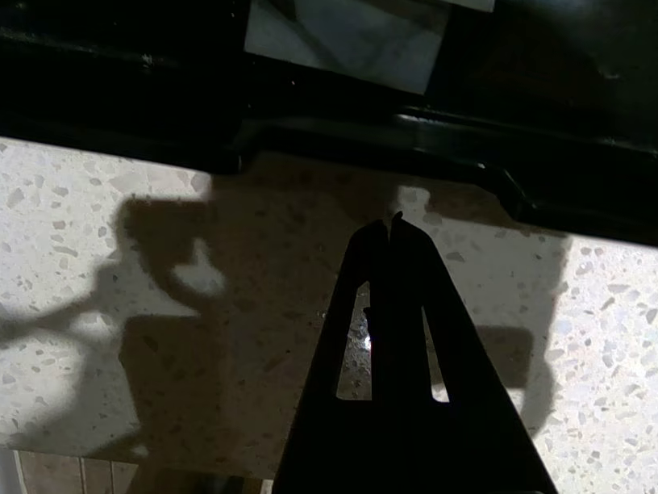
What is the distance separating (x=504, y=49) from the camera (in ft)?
0.379

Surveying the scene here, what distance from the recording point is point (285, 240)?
0.138m

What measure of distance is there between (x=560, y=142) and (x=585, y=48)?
0.021 meters

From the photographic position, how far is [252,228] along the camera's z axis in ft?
0.450

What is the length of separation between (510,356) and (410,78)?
83 mm

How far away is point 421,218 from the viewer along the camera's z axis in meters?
0.135

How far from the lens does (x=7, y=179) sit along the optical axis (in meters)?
0.131

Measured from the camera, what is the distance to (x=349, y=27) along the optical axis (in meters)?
0.113

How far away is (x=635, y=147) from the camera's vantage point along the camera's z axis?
12.4 cm

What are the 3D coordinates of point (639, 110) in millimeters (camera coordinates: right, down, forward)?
(72, -32, 120)

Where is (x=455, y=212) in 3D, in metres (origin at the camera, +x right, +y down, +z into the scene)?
(0.032, -0.009, 0.133)

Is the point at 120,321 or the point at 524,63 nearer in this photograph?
the point at 524,63

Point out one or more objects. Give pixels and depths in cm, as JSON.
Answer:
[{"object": "packet", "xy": [352, 39], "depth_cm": 11.4}]

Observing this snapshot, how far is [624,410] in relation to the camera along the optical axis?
154 millimetres

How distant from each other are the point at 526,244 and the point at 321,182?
5.6cm

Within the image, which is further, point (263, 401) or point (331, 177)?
point (263, 401)

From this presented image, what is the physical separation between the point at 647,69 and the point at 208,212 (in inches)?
4.27

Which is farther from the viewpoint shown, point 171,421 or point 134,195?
point 171,421
